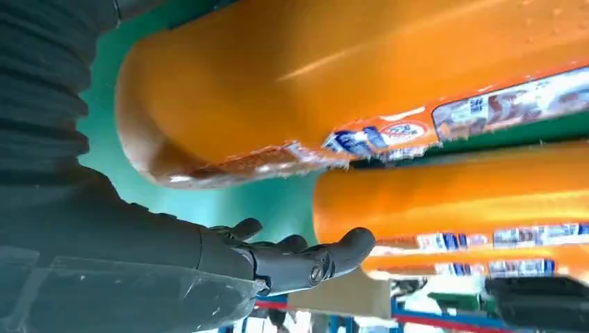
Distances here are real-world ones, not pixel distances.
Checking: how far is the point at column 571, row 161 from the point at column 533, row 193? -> About 31 millimetres
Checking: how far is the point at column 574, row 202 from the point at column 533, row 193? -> About 21 millimetres
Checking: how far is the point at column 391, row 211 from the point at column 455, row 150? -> About 74 millimetres
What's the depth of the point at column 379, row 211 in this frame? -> About 224 millimetres
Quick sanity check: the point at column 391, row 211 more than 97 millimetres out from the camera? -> Yes
